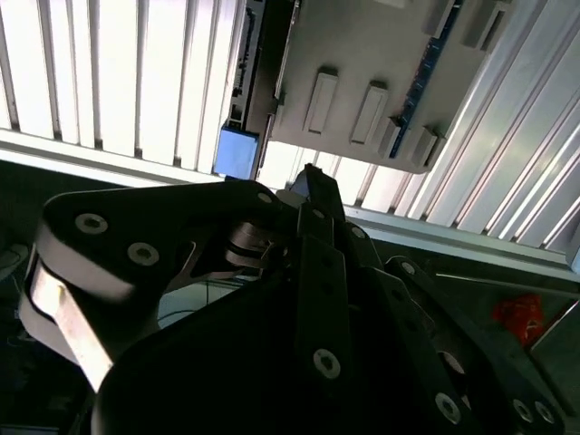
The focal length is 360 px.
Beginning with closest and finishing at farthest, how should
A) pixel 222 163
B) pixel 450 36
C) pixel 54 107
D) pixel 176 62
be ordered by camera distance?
pixel 222 163, pixel 450 36, pixel 176 62, pixel 54 107

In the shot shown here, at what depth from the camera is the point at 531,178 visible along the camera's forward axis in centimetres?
37.7

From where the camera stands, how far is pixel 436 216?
40.5 cm

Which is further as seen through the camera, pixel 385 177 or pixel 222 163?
pixel 385 177

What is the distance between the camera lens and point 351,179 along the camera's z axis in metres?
0.38

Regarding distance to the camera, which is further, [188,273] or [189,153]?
[189,153]

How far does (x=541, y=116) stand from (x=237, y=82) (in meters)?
0.31

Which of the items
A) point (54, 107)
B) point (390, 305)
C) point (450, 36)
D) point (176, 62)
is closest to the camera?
point (390, 305)

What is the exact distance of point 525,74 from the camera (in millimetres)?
319

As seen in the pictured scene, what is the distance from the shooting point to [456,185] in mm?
384

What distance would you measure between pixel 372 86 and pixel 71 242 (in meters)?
0.29

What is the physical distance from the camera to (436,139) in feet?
1.06

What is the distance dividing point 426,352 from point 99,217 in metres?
0.08

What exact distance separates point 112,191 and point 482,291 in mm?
1670

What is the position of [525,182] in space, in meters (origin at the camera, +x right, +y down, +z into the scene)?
(0.253, -0.034, 0.381)

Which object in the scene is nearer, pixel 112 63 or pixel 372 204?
pixel 112 63

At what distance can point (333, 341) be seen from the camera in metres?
0.07

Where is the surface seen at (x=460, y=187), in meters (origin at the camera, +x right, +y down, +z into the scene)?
(0.185, -0.030, 0.385)

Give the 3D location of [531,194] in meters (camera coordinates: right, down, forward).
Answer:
(0.265, -0.022, 0.389)

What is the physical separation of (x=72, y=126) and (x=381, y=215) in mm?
335

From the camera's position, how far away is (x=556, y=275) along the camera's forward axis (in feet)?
1.47

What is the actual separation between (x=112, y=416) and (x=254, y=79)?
0.16 m

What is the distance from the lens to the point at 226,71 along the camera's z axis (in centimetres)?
32.4
